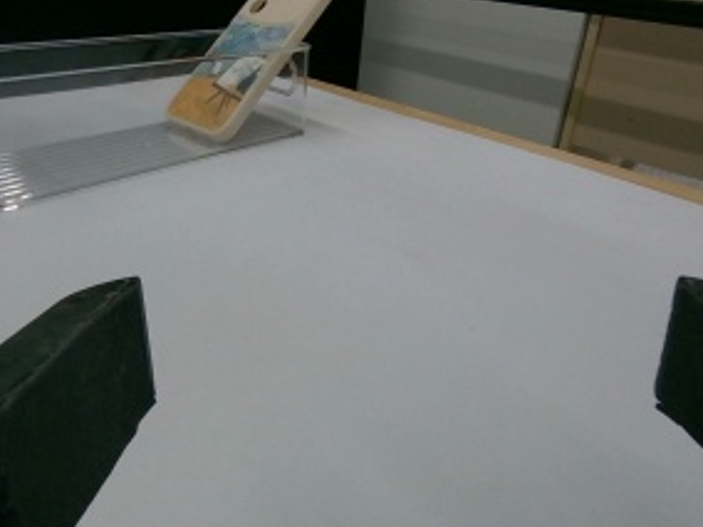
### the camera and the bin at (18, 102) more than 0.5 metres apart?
no

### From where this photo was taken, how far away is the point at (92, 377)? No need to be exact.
around 7 centimetres

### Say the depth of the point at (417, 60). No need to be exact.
around 169 centimetres

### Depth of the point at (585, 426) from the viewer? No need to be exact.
around 20 centimetres

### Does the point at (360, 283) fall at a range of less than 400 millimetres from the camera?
yes

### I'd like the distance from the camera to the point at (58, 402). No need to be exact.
around 6 centimetres

